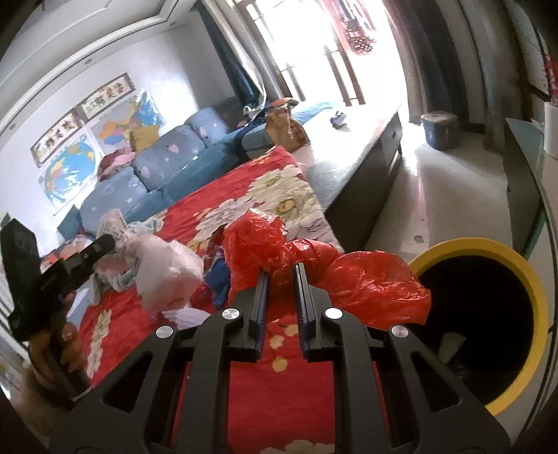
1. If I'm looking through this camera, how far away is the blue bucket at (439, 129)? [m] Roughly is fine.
about 1.14 m
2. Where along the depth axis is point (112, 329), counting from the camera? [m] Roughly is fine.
about 0.34 m
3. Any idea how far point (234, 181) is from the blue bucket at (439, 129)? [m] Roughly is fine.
about 1.51 m
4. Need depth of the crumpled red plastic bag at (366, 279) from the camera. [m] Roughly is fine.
about 0.12 m
